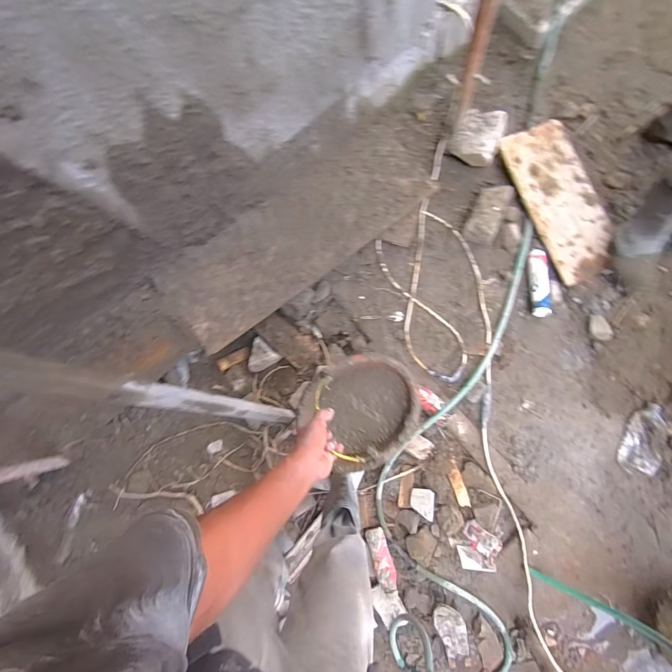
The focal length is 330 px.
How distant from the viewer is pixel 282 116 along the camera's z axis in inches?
41.32

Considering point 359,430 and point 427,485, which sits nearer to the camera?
point 359,430

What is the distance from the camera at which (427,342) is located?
1.19 metres

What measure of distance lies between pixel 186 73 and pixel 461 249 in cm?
97.6

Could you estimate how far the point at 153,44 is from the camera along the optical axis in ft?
2.22

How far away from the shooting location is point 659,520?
100.7 centimetres

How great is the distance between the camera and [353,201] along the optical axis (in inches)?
49.07

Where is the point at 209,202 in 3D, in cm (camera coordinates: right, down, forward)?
(-41.8, -43.9, 110.6)

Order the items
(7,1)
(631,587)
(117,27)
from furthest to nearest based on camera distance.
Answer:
(631,587), (117,27), (7,1)

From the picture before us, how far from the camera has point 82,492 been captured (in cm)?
136.0

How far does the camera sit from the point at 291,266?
121.5 centimetres

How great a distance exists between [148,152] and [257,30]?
0.39m

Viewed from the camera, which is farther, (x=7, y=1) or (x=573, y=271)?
(x=573, y=271)

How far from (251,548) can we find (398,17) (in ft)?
4.63

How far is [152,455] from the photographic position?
131.3 cm

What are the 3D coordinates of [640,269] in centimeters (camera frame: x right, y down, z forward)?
(101.1, -21.8, 109.9)

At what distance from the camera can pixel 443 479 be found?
3.688ft

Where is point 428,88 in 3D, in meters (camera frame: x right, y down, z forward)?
(0.364, -0.967, 1.313)

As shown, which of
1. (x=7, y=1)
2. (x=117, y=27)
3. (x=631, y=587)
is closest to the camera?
(x=7, y=1)

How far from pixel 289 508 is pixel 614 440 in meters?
1.16

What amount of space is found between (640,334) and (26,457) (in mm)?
2324

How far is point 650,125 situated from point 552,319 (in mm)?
801

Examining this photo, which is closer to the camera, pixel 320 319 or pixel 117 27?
pixel 117 27
